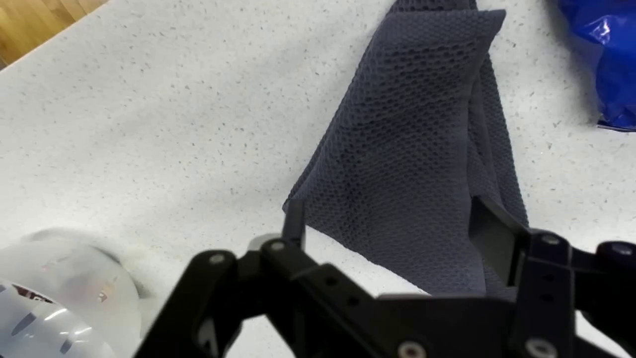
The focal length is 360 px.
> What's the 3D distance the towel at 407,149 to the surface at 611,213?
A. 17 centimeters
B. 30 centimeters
A
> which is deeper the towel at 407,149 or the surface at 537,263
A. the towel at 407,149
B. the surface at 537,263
A
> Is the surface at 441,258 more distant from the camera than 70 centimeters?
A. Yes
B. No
B
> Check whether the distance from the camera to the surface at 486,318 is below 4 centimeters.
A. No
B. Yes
A
